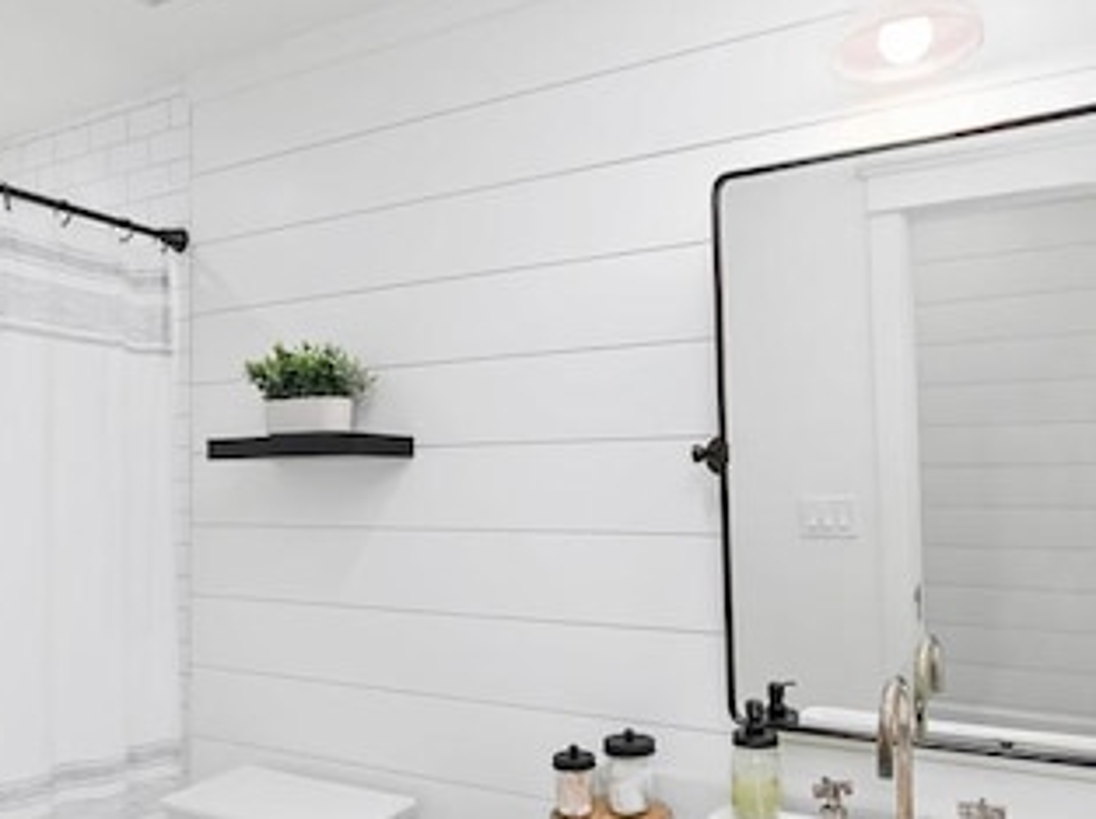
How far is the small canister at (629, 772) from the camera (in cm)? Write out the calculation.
Edge pixels: (629, 728), (629, 817)
Real span ~ 14.6 cm
Apparent span = 817 - 728 = 89 px
Focal length ~ 950 px
Distance = focal length * real span / apparent span = 950 * 14.6 / 89 = 155.8 cm
